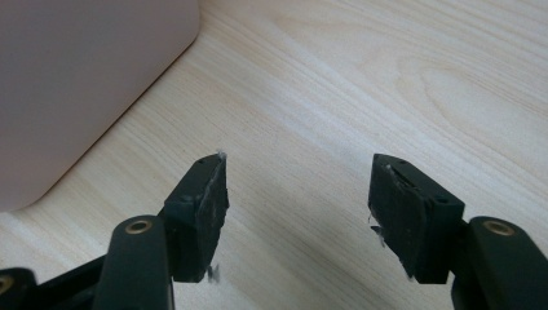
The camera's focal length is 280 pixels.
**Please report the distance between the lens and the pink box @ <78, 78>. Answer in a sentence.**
That's 4.5 inches.

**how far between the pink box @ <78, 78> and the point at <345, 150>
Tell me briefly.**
Roughly 4.8 inches.

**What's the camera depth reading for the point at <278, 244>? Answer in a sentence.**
That's 4.9 inches.

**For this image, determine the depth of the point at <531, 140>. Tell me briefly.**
Depth: 5.3 inches.

